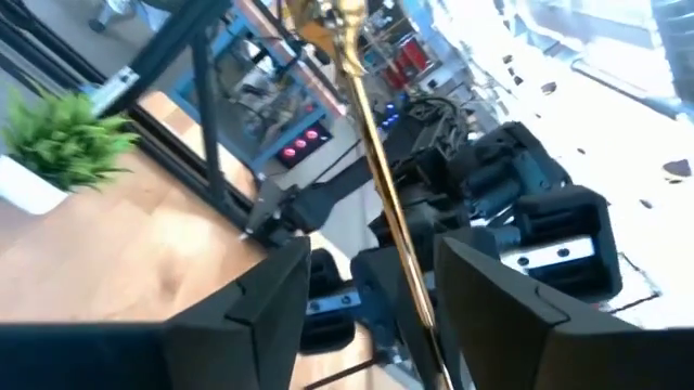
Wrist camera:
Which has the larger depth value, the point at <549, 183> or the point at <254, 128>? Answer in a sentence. The point at <254, 128> is further away.
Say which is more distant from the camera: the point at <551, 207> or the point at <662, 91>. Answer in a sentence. That would be the point at <662, 91>.
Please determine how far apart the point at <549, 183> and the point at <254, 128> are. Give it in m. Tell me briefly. 2.252 m or so.
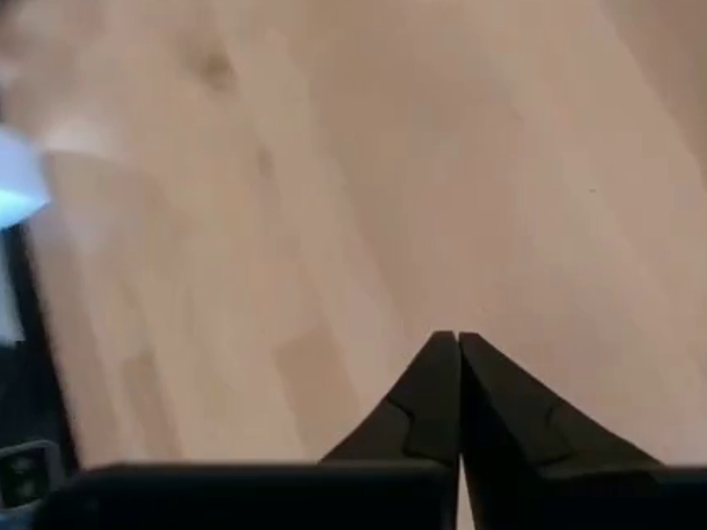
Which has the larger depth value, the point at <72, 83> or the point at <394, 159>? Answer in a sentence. The point at <72, 83> is further away.
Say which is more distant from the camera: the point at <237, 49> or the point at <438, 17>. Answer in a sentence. That would be the point at <237, 49>.
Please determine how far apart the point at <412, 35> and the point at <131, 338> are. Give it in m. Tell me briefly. 0.297 m or so.
